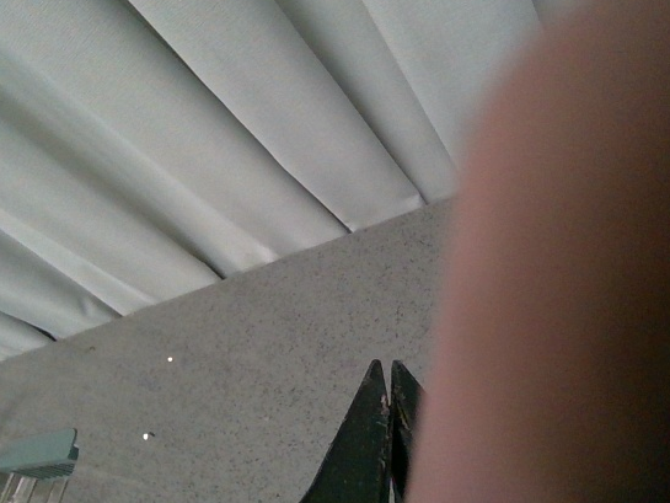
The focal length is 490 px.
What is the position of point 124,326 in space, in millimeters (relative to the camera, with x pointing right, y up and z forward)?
(-281, -101, 650)

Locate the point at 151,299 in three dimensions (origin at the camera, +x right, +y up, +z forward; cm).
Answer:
(-23.5, -6.2, 62.5)

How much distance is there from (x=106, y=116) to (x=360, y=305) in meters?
0.262

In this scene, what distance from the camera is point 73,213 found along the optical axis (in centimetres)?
50.4

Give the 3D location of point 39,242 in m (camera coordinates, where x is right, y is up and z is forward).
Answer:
(-0.334, 0.010, 0.550)

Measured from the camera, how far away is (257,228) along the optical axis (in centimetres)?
49.9

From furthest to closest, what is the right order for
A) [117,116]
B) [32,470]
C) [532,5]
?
[32,470]
[117,116]
[532,5]

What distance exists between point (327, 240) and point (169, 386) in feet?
0.770

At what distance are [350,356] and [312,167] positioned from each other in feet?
0.523

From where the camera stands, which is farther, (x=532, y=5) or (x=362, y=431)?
(x=532, y=5)

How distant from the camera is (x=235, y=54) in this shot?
329mm

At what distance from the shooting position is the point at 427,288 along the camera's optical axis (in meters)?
0.399

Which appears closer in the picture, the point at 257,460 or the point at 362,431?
the point at 362,431

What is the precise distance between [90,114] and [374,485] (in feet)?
1.382

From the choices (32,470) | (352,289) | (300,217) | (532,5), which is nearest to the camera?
(532,5)

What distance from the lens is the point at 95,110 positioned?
1.290ft

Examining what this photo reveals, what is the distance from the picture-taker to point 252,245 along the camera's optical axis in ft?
1.744

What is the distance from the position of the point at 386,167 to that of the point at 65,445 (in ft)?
1.625

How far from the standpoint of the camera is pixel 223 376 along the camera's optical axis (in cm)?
48.3

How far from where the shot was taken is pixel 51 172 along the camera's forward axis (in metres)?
0.470

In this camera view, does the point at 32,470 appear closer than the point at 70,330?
Yes

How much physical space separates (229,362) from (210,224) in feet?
0.473

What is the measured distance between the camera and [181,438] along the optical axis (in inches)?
18.43
